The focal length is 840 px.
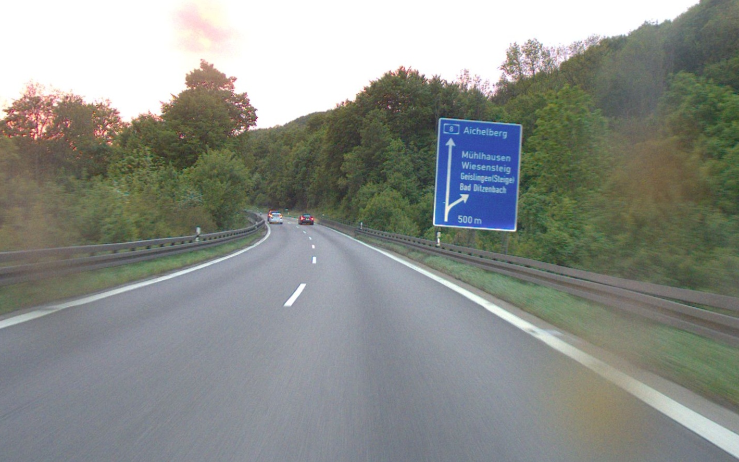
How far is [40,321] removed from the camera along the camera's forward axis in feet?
43.5

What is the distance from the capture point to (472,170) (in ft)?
148

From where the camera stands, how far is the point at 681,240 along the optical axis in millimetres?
30094

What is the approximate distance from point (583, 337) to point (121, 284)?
1262 centimetres

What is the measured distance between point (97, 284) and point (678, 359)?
45.5ft

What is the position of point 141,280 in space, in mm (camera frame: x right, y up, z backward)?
(-6119, -1263, -22640)

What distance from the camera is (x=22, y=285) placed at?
1638 cm

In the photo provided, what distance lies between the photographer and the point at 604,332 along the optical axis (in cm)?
1161

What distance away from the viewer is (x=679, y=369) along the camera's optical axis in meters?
8.86

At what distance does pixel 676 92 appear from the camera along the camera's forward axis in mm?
61018

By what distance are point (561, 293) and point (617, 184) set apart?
16.9m

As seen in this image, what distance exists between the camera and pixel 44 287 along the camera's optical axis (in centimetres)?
1690

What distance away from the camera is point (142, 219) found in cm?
4003

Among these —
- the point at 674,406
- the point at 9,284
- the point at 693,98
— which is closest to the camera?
the point at 674,406

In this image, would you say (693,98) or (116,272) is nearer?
(116,272)

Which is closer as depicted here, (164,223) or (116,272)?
(116,272)

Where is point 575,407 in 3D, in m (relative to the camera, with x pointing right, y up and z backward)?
(1.78, -1.45, -7.26)

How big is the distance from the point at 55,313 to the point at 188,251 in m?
17.4

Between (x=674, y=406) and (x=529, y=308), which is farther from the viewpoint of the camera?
(x=529, y=308)

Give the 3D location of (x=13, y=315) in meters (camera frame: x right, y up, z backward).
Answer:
(-5.82, -1.31, -13.85)

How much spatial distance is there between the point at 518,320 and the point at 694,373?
229 inches

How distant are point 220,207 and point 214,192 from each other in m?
9.29

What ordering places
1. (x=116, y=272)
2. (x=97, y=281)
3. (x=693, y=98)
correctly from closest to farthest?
(x=97, y=281) < (x=116, y=272) < (x=693, y=98)
